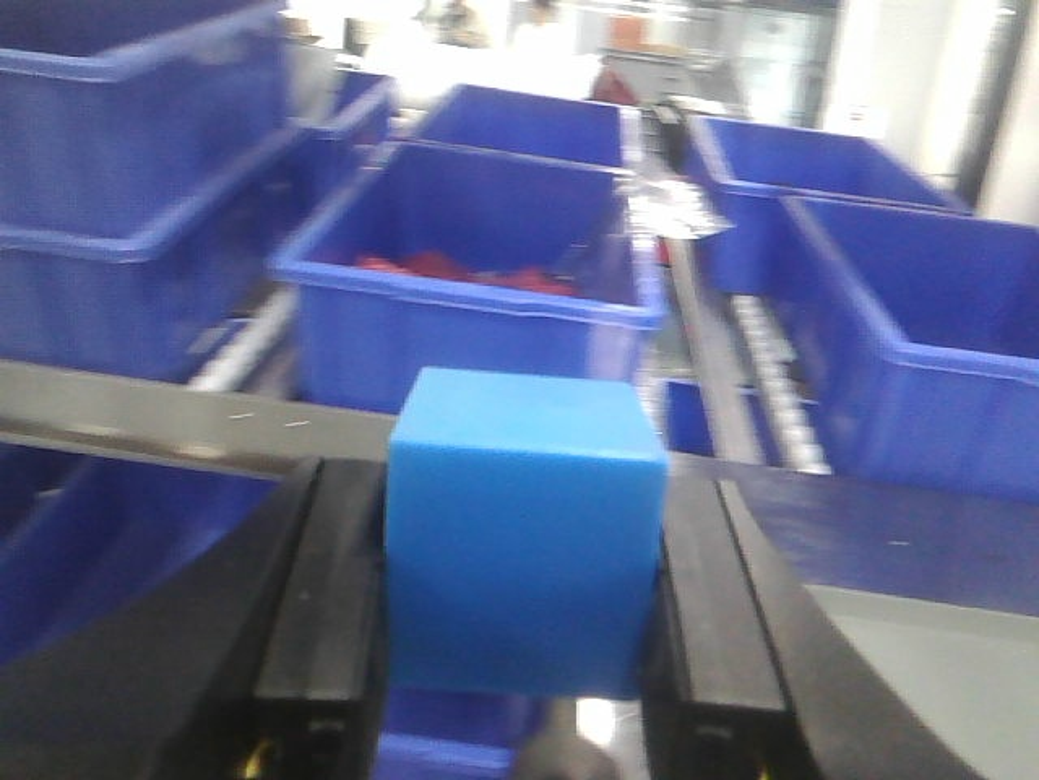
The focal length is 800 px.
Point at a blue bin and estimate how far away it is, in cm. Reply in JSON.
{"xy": [504, 212], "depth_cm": 115.8}
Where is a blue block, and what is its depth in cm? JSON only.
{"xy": [528, 480], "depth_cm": 9.5}
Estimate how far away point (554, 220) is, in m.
1.158
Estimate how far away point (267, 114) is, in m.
1.040
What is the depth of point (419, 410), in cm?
10.4
